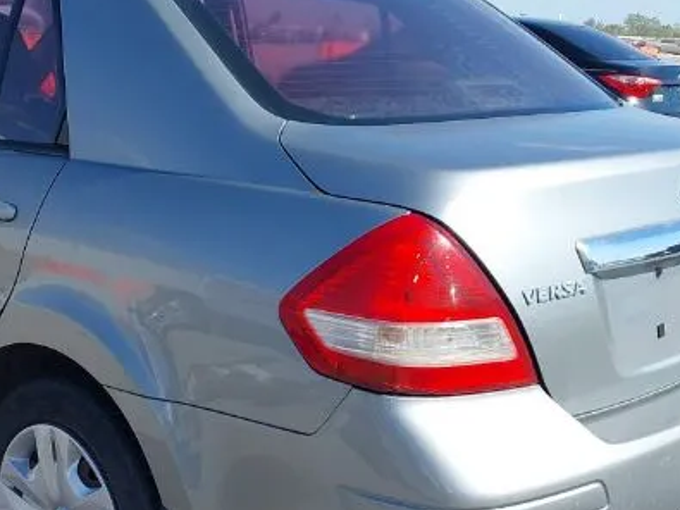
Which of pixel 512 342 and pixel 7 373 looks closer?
pixel 512 342

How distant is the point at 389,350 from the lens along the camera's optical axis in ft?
7.26

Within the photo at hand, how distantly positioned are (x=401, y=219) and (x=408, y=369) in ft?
0.91

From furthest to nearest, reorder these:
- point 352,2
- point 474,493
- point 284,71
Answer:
point 352,2 > point 284,71 > point 474,493

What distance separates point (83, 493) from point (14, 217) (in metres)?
0.67

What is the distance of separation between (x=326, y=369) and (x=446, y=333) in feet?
0.76

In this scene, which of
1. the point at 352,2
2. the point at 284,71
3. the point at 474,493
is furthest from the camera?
the point at 352,2

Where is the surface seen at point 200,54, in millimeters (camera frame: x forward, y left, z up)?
(2658, 310, 447)

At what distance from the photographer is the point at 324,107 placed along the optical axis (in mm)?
2667

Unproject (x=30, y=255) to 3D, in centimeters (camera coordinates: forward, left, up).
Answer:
(273, 72, 0)

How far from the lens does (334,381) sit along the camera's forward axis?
2.24 m

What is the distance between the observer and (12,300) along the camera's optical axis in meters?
2.75

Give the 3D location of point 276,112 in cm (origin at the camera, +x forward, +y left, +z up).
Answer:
(254, 14, 30)

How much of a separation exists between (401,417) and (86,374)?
0.84 m

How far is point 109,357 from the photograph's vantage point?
253 cm

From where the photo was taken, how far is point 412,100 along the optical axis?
113 inches

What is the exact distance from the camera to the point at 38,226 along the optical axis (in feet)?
8.92

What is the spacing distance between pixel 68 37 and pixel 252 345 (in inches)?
40.0

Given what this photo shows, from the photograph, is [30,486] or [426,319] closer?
[426,319]

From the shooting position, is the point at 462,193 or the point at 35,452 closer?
the point at 462,193

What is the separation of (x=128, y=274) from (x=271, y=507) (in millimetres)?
580

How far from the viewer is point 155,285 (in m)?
2.47

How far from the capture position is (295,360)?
89.3 inches
